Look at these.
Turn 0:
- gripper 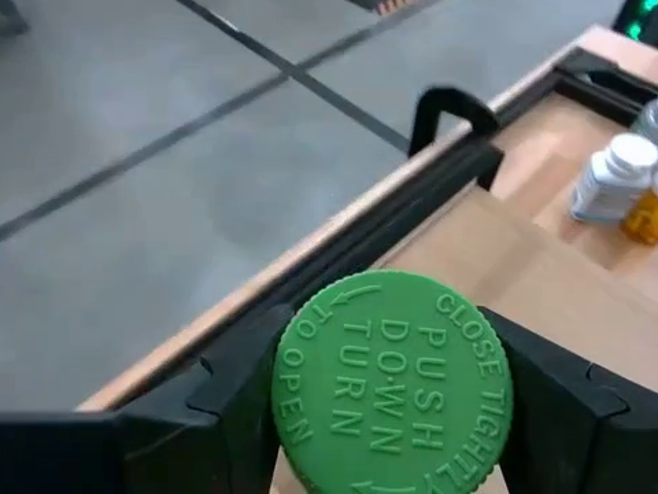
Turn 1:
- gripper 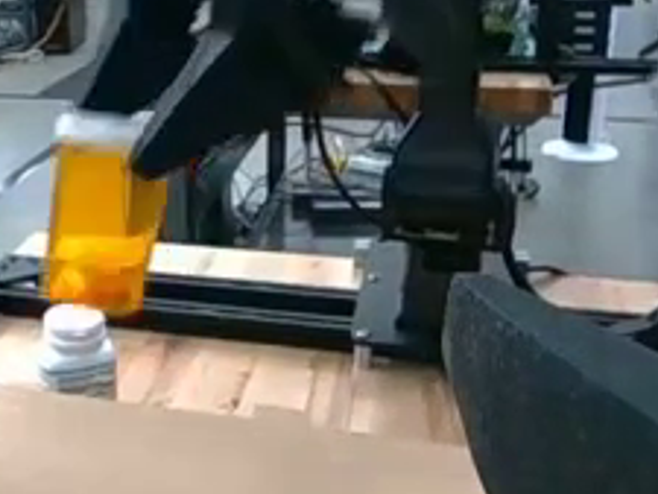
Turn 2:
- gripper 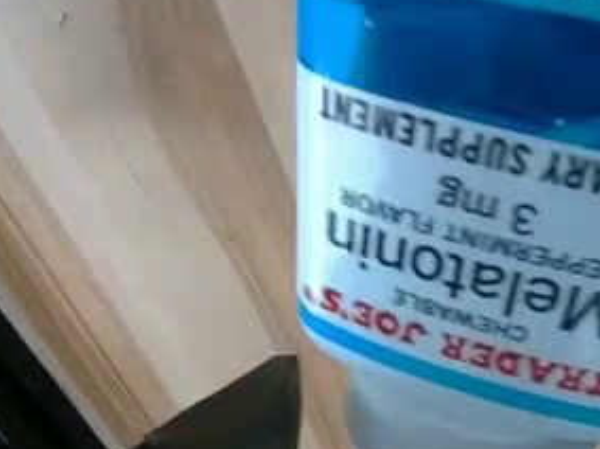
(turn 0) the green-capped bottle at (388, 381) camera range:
3 inches
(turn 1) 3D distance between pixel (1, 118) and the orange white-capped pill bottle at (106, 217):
162 inches
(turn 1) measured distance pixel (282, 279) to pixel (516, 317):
29 inches
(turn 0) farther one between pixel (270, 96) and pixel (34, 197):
Pixel (270, 96)
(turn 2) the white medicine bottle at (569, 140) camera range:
2 inches
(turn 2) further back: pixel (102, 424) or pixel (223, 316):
Pixel (102, 424)
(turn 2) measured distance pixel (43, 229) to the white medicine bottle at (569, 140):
5 inches
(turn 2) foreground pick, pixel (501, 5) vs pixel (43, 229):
Pixel (501, 5)
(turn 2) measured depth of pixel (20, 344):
7 inches
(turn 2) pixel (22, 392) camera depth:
7 inches
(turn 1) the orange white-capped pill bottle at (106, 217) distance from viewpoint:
12 inches
